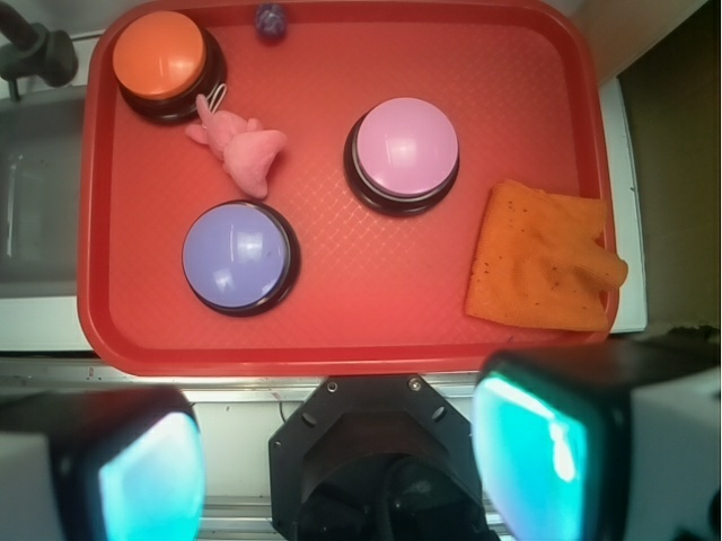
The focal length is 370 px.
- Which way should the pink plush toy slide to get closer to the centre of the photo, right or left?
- Right.
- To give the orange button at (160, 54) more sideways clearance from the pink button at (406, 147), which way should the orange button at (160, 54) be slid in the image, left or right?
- Left.
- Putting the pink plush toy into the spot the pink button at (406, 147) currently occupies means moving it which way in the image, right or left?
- Right.
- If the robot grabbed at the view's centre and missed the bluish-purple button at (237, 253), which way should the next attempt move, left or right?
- Left.
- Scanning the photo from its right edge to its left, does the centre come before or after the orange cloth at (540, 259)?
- After.
